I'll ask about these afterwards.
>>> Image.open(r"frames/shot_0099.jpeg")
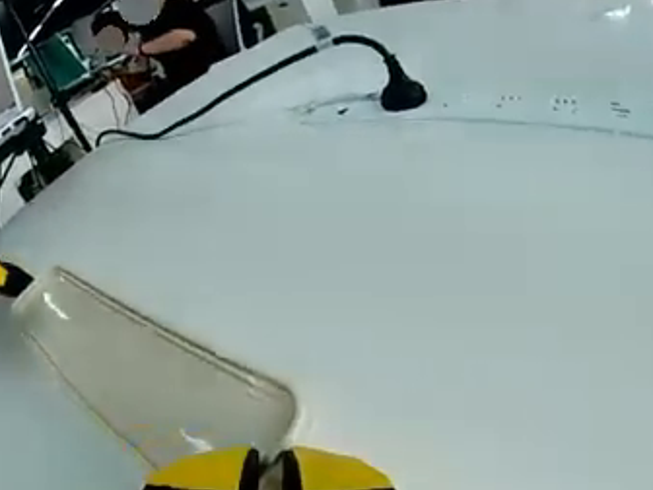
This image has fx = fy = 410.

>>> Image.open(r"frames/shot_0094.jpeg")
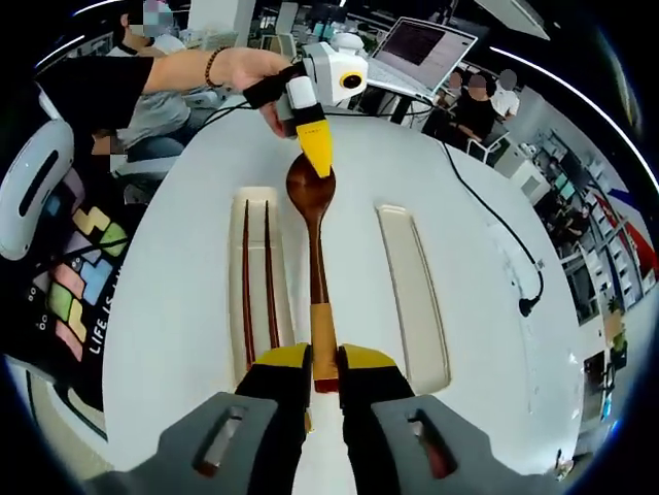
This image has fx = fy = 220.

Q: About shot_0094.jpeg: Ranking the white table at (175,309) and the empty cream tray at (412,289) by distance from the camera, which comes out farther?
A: The empty cream tray, it's more distant.
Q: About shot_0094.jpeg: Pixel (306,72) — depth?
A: 161 millimeters.
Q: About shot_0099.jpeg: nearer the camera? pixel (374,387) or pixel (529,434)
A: That would be pixel (529,434).
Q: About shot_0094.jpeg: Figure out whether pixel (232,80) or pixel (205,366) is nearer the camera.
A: I'd say pixel (205,366).
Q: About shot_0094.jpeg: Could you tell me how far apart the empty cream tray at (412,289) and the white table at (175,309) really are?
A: They're about 242 millimeters apart.
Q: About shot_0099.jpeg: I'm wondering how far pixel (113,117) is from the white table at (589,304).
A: Estimated: 2035 millimeters.
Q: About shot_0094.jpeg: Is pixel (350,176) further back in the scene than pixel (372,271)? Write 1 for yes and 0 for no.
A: 1
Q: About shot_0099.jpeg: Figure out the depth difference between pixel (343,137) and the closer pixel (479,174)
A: Estimated 86 millimeters.
